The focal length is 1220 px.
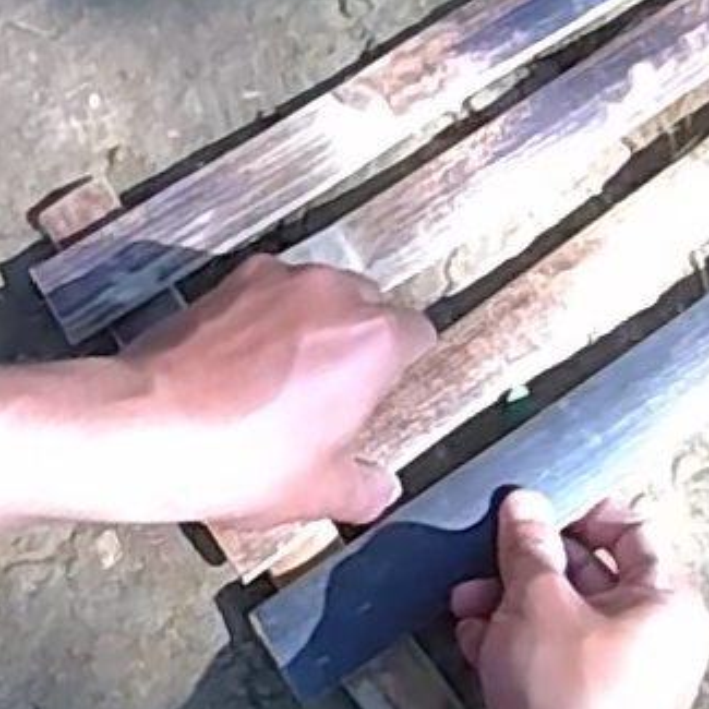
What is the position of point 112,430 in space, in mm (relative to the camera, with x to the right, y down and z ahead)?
(-70, 22, 353)

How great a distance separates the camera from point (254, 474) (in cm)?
38.3

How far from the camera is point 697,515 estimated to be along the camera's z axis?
0.497m

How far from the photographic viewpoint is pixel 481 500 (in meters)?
0.474

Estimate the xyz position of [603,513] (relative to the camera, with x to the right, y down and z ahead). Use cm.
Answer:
(9.5, 6.1, 47.7)

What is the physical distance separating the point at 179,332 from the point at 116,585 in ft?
0.453

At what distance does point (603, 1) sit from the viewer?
52.1cm

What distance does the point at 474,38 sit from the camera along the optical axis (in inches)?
19.99

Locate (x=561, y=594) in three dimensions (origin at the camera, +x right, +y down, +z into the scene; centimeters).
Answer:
(6.8, 7.9, 41.1)

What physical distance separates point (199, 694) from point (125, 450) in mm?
163

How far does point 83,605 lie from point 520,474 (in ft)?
0.583

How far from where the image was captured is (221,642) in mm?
484

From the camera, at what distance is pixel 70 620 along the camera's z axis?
0.480 meters

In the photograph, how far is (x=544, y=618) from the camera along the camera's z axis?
40.4 centimetres

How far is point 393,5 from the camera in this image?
529 millimetres
